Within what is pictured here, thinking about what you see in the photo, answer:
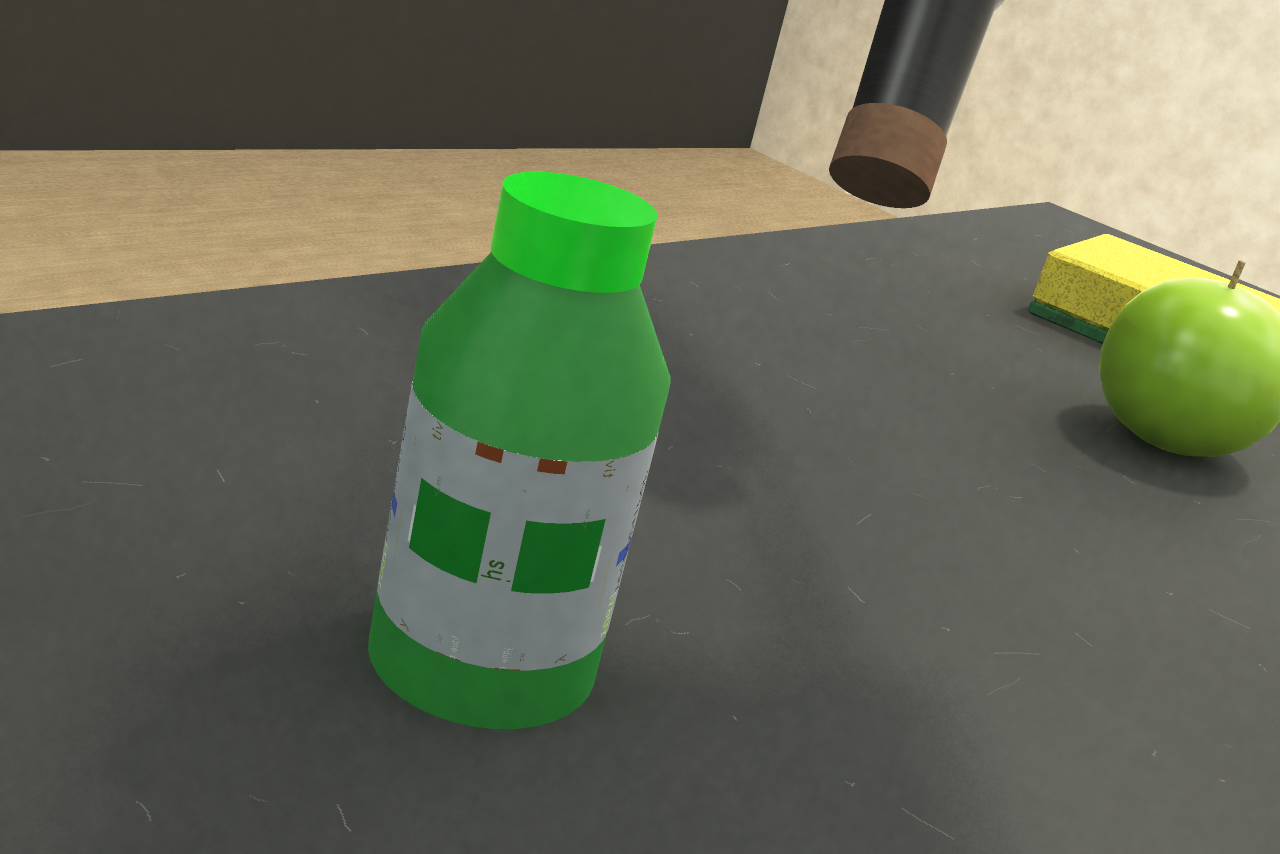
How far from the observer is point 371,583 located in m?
0.33

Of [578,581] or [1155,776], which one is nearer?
[578,581]

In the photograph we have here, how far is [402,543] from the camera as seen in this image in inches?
11.19

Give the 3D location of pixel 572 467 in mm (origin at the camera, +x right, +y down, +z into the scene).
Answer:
(-13, 8, 266)

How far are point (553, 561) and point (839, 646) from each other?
0.10 m

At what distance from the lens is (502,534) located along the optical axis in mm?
271

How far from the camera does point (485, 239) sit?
2.78 metres

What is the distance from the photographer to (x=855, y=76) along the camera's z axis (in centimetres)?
370.9

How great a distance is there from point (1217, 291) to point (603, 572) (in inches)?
12.23

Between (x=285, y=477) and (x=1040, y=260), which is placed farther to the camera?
(x=1040, y=260)

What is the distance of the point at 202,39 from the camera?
2782mm

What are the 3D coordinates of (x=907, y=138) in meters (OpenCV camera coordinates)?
(0.075, -0.080, 0.394)

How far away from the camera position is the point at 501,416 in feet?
0.86

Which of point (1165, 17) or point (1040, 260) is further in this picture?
point (1165, 17)

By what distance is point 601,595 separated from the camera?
28.9 cm

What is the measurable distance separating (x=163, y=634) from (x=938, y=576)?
20.8cm

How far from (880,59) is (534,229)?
0.608 ft

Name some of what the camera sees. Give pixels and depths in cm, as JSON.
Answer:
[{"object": "bottle", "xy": [523, 462], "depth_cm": 26.4}]
